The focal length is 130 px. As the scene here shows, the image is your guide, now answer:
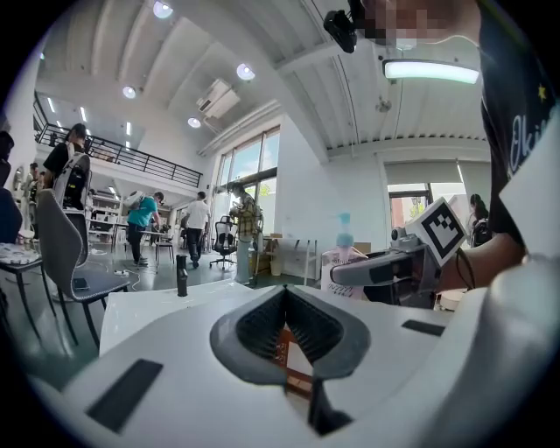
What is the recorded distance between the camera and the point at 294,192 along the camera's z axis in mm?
2865

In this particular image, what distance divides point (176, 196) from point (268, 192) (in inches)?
178.42

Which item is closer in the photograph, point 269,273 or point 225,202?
point 269,273

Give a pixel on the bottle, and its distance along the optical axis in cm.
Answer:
(343, 259), 18.2 cm

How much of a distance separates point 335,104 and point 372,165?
129.0 centimetres

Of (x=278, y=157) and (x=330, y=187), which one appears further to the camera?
(x=278, y=157)

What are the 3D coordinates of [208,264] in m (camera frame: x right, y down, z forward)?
(-1.689, 1.014, 2.715)

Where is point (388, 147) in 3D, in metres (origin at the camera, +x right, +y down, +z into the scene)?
(1.919, -1.321, 1.820)

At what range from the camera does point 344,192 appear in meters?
2.313

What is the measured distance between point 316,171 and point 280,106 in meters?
2.540

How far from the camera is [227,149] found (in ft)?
16.314

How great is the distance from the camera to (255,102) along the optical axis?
3.512 meters

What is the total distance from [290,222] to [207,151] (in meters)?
5.421

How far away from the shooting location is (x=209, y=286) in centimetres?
56.2

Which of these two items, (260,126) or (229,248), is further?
(260,126)

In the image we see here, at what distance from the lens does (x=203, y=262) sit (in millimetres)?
2765

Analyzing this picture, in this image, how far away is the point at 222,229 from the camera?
2.666 metres

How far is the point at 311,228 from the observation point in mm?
2575
